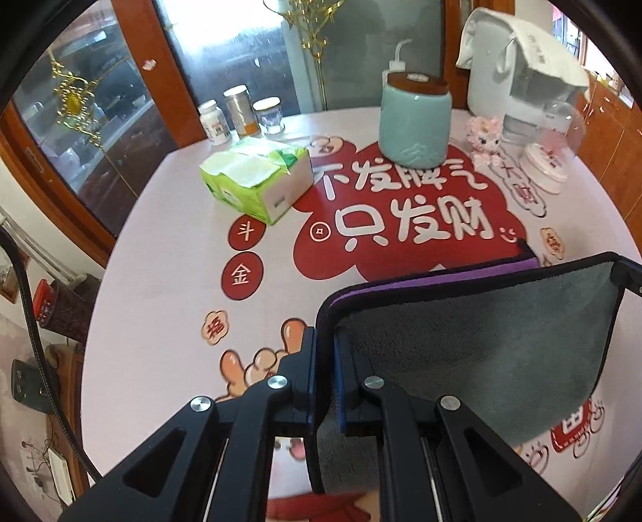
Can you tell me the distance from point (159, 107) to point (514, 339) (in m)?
0.734

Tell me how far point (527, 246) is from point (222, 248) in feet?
1.359

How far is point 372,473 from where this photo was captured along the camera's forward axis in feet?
0.312

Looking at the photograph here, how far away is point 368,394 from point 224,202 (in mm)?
361

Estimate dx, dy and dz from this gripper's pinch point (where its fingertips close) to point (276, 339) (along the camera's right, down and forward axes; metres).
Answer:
(-0.043, 0.033, 0.109)

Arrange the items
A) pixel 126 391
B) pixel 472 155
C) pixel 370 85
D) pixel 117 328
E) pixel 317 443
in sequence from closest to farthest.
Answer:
pixel 317 443 → pixel 126 391 → pixel 117 328 → pixel 472 155 → pixel 370 85

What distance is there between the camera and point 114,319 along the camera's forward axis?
282 mm

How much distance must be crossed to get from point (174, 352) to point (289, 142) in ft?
1.311

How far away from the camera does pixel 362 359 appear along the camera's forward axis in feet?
0.314

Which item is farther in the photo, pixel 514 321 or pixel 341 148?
pixel 341 148

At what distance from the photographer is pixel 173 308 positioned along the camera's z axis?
0.275 meters

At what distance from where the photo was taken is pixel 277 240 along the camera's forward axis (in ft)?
0.993

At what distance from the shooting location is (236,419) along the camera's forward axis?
61mm

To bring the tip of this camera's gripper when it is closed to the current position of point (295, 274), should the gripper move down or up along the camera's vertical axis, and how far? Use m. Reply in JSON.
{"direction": "up", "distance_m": 0.032}

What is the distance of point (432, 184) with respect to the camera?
1.040 feet

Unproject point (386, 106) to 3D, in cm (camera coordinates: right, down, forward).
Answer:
(9.4, -23.1, 27.9)

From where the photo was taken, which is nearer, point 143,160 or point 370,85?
point 370,85

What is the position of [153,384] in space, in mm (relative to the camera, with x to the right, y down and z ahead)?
(-201, 136, 226)

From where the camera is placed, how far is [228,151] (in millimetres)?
314

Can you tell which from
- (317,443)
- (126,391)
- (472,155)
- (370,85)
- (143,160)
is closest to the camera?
(317,443)

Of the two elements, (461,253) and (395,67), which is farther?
(395,67)

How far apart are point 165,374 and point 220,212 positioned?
0.242 m

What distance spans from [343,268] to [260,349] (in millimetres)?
124

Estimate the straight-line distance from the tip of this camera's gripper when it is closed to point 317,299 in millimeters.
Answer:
125

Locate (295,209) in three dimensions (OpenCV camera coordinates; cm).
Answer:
(-3.2, -8.4, 32.5)

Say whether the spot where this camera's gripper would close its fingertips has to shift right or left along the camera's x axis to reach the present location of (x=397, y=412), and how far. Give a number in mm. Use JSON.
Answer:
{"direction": "right", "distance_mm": 24}

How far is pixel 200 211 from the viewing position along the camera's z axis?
359 mm
